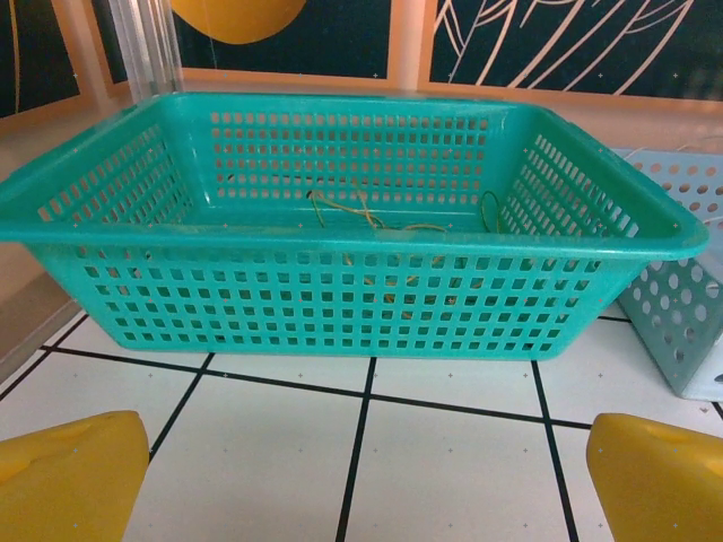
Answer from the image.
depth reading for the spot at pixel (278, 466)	215 millimetres.
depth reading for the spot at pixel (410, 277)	224 millimetres.
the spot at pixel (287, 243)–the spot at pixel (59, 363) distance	182 millimetres.
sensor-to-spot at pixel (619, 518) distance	85 millimetres.
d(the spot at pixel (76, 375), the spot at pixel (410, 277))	203 millimetres.
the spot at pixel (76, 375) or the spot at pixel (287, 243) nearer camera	The spot at pixel (287, 243).
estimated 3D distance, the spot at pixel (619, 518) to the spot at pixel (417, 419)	161 millimetres.
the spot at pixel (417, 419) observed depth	241 millimetres.
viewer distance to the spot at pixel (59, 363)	267 millimetres.
